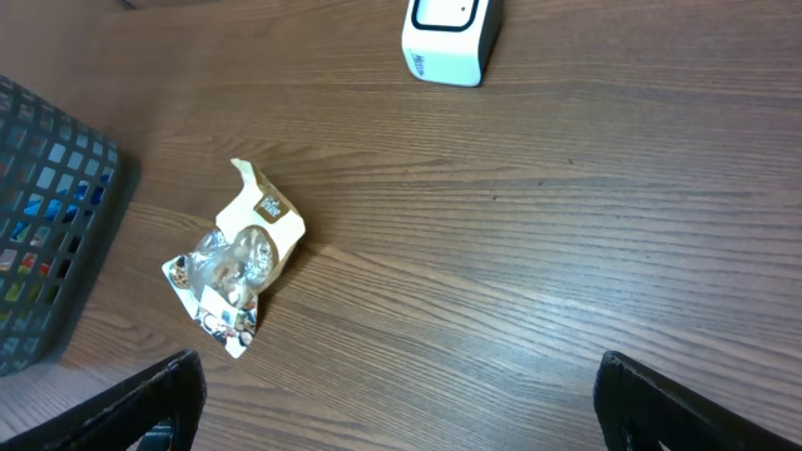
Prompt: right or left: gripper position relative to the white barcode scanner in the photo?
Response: left

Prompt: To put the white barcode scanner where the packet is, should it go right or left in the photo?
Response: left

